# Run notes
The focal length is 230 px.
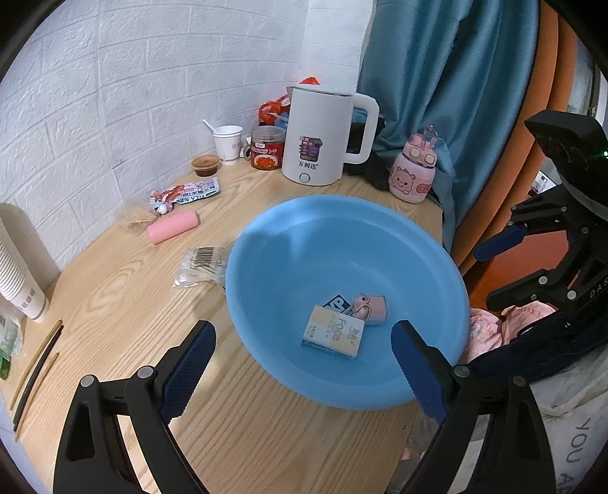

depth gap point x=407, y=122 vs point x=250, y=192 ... 8.5 cm
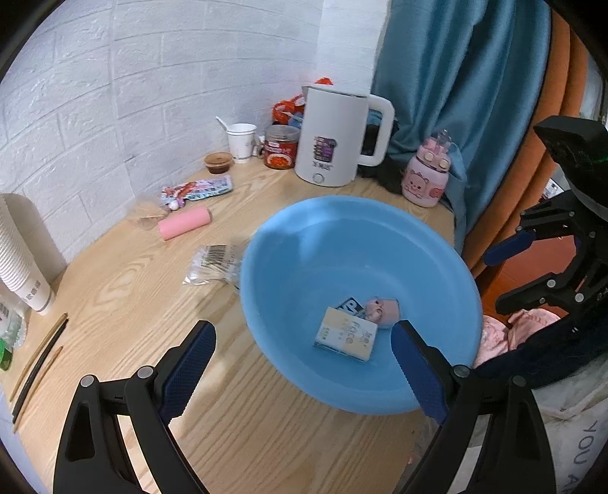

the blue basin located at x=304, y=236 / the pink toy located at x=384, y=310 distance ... 13.3 cm
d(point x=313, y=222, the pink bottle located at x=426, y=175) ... 32.8 cm
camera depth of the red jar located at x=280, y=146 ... 49.3 cm
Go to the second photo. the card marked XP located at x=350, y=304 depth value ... 28.8 cm
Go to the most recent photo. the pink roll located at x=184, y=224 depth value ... 34.3 cm
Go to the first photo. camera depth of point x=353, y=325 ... 25.7 cm
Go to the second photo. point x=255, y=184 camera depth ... 47.7 cm
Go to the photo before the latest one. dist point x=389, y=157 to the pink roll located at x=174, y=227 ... 56.9 cm
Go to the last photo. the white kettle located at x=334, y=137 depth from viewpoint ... 42.1 cm
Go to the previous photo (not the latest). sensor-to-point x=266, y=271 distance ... 27.0 cm
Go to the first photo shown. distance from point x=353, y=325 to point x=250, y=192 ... 34.0 cm
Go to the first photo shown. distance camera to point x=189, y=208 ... 40.8 cm
